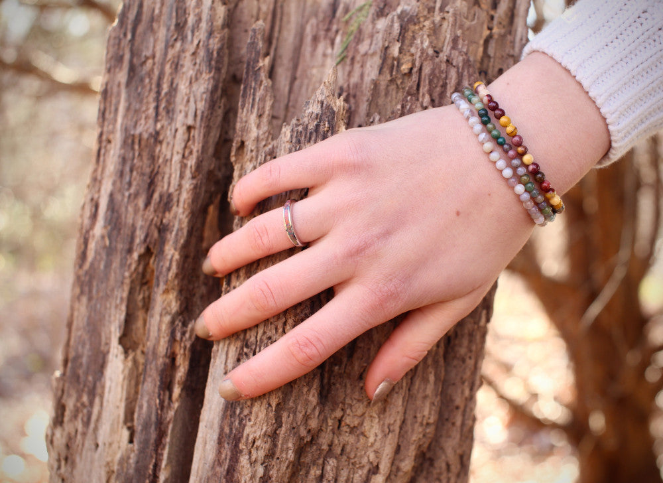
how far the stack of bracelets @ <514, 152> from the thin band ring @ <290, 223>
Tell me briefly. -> 8.7 cm
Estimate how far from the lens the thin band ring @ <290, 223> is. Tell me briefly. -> It's about 18.0 cm away.
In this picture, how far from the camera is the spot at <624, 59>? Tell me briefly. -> 18.4 cm.
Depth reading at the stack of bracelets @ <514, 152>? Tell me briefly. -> It's about 18.2 cm away.
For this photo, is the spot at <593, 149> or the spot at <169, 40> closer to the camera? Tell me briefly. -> The spot at <593, 149>.
